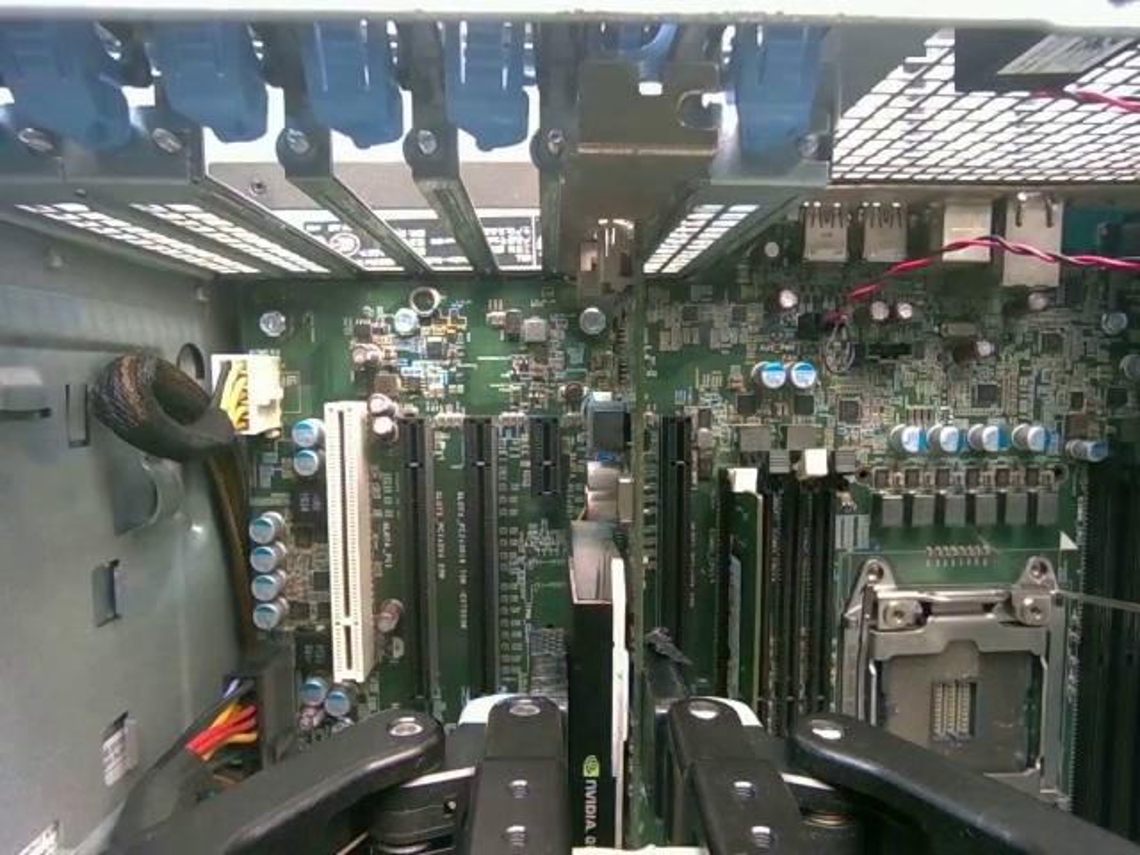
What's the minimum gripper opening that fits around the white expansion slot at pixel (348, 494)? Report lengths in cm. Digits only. 1.3
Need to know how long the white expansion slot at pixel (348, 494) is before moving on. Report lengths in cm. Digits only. 8.5
